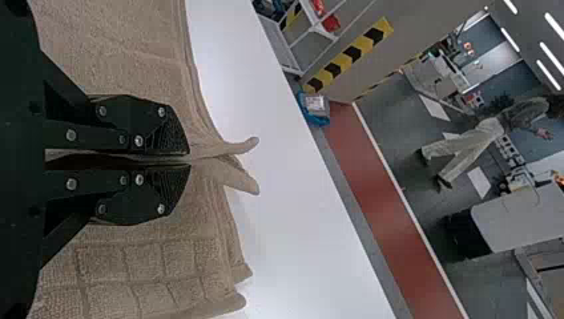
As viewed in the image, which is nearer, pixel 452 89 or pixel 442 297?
pixel 442 297

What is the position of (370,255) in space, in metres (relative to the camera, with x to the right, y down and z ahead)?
(0.578, 0.672, 1.980)

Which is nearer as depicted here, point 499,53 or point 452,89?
point 452,89

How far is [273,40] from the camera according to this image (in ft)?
7.574

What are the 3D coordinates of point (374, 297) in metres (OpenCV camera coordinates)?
(0.125, 0.198, 0.408)

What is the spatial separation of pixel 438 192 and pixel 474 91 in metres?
9.999

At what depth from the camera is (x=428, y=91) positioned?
6979mm

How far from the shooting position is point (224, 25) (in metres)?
0.487

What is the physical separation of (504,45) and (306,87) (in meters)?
11.312

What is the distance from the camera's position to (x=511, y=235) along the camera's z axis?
10.566 ft

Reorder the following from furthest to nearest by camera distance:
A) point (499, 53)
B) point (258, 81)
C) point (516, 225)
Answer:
point (499, 53)
point (516, 225)
point (258, 81)

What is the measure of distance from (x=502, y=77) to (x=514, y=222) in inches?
409.22

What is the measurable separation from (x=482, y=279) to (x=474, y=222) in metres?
0.662

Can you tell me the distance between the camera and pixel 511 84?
10.857 metres

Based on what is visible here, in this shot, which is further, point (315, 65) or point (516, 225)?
point (516, 225)

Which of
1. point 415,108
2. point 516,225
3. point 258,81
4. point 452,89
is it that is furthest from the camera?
point 452,89

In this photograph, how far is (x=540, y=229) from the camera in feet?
10.089

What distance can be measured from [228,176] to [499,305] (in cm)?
430.8

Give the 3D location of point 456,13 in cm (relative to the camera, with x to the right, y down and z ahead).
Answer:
(127.2, -107.7, 213.3)

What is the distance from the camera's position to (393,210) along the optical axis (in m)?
2.590

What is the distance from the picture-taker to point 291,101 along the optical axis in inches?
20.19

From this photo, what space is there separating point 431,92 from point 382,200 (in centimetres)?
578.7

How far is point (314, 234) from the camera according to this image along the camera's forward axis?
39.0 centimetres
